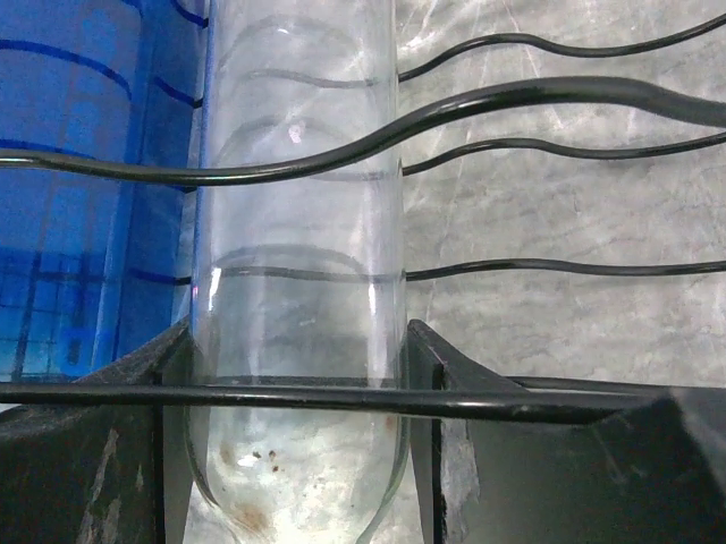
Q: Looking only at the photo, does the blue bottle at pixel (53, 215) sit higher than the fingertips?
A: Yes.
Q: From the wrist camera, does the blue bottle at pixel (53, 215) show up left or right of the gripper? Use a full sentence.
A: To reach the blue bottle at pixel (53, 215), the hand has to go left.
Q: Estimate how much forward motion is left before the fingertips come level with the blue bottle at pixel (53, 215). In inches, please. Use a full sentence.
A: In the gripper's forward direction, the gap from the tips to the blue bottle at pixel (53, 215) measures 1.2 inches.
